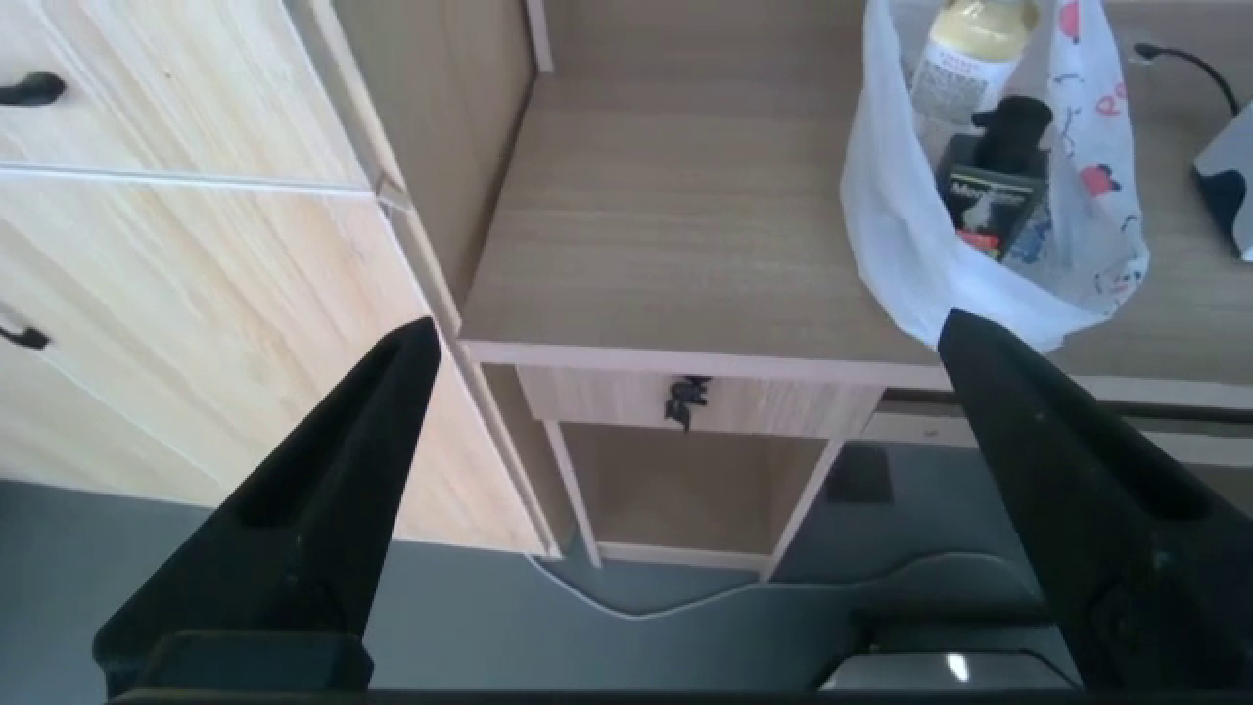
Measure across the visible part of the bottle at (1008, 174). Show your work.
Physical size ~ 6.6 cm
Edges: (952, 141), (1043, 195)
Size in pixels = sqrt((1043 - 952)**2 + (195 - 141)**2) = 106 px
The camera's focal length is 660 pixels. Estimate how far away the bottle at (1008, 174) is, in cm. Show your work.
Distance from the camera = focal length * physical size / size in pixels = 660 * 6.6 / 106 = 41.1 cm
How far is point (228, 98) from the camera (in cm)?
36.1
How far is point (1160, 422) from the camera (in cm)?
52.9
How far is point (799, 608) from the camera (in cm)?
105.9
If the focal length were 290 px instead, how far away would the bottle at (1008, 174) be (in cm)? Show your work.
Distance from the camera = focal length * physical size / size in pixels = 290 * 6.6 / 106 = 18.1 cm
